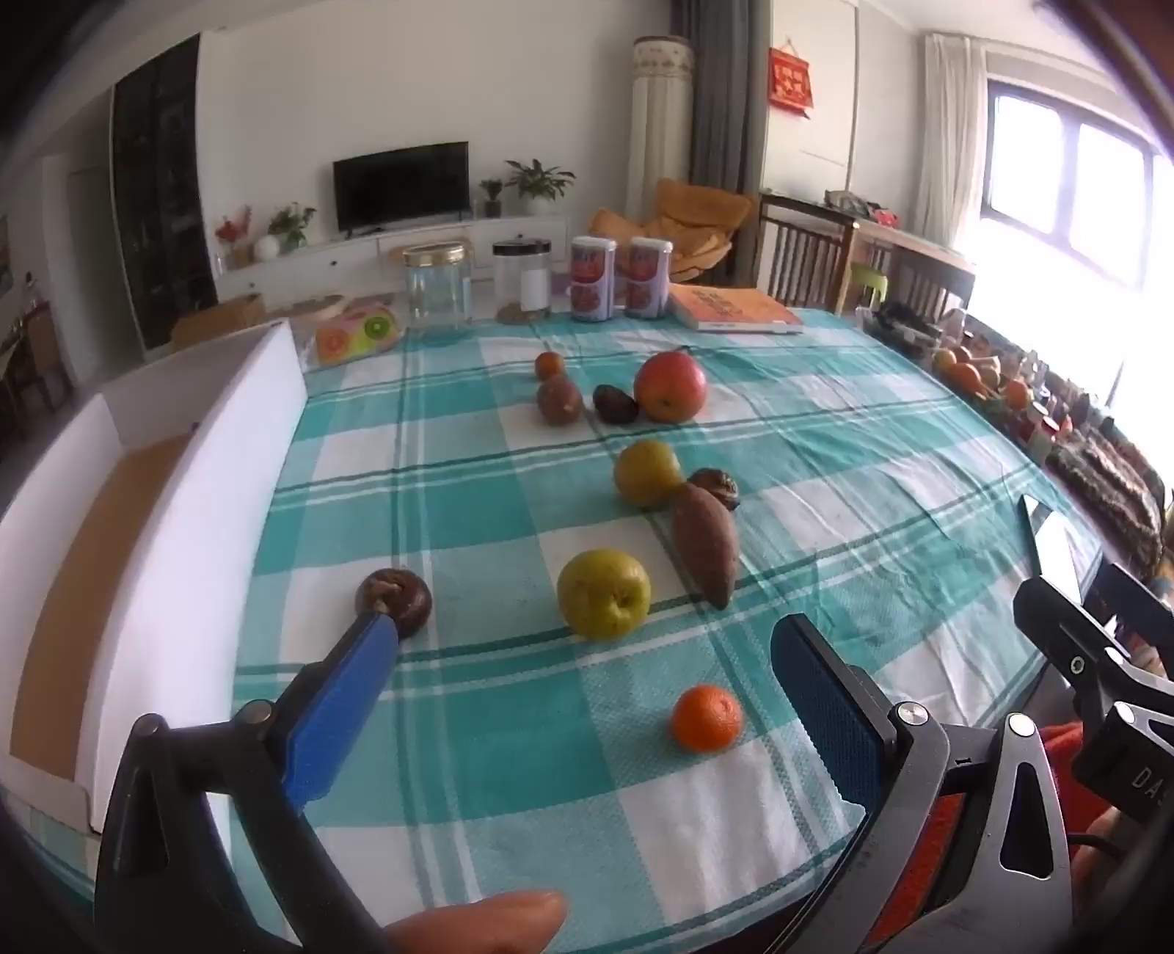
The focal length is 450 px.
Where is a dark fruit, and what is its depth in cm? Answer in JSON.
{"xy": [613, 405], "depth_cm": 40.8}
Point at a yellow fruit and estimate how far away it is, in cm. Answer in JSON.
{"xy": [605, 591], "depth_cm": 22.0}
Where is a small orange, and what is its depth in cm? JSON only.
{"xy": [706, 717], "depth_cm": 18.4}
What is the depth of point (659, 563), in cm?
28.8
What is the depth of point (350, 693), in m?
0.077
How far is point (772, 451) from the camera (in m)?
0.393
